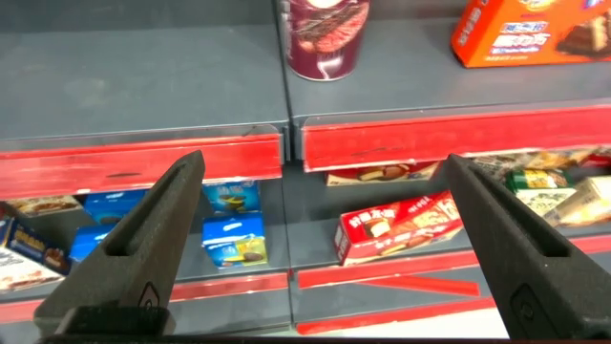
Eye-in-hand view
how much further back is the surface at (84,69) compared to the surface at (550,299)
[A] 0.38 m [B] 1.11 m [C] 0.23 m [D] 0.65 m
C
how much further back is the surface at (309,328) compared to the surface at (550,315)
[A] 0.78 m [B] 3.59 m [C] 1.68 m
A
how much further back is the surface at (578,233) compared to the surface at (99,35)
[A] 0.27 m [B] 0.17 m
A
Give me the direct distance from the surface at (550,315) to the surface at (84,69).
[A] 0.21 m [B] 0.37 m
B
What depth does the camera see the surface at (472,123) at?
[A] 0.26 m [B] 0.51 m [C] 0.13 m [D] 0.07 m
A
